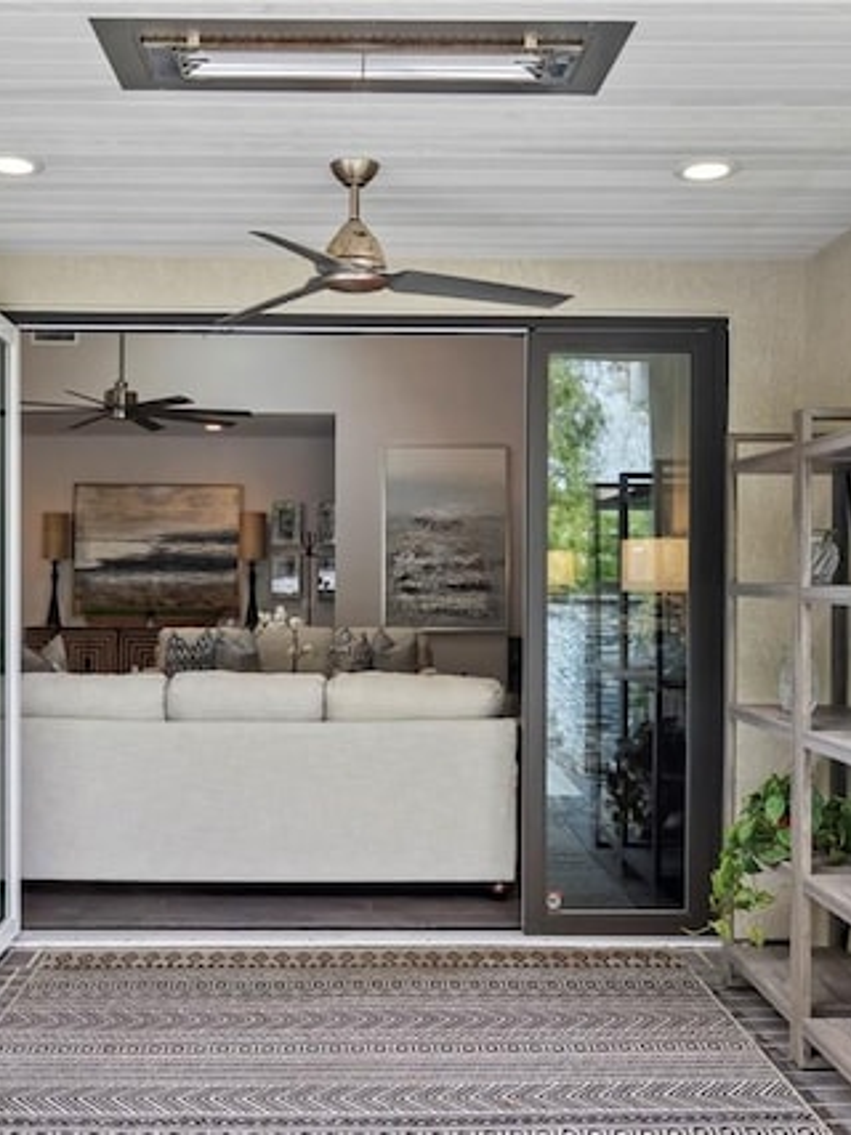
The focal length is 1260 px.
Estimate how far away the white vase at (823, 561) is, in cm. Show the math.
Edges: (826, 529), (824, 585)
Physical size ≈ 16.6 cm
Size in the image = sqrt((826 - 824)^2 + (585 - 529)^2) = 56 px
Distance = focal length * physical size / size in the image = 1260 * 16.6 / 56 = 373.5 cm
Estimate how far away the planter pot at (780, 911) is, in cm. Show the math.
Edges: (732, 918), (830, 919)
Physical size ≈ 34.9 cm
Size in the image = sqrt((830 - 732)^2 + (919 - 918)^2) = 98 px
Distance = focal length * physical size / size in the image = 1260 * 34.9 / 98 = 448.7 cm
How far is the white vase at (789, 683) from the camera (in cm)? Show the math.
Edges: (787, 657), (787, 711)
Physical size ≈ 16.9 cm
Size in the image = 711 - 657 = 54 px
Distance = focal length * physical size / size in the image = 1260 * 16.9 / 54 = 394.3 cm
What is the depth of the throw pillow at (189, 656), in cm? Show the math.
Edges: (162, 653), (217, 653)
Physical size ≈ 34.2 cm
Size in the image = 217 - 162 = 55 px
Distance = focal length * physical size / size in the image = 1260 * 34.2 / 55 = 783.5 cm
